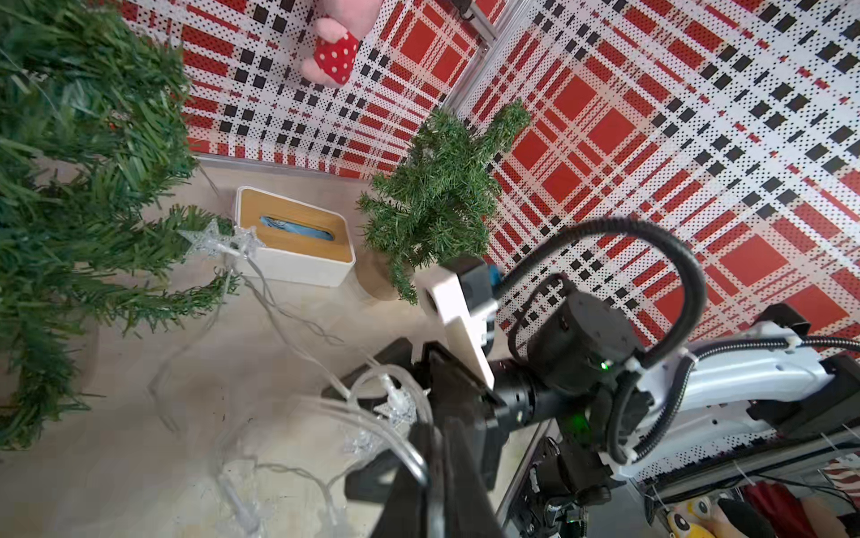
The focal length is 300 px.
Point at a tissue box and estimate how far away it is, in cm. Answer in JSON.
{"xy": [309, 254], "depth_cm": 46.7}
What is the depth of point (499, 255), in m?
0.864
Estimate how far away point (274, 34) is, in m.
0.505
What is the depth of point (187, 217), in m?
0.208
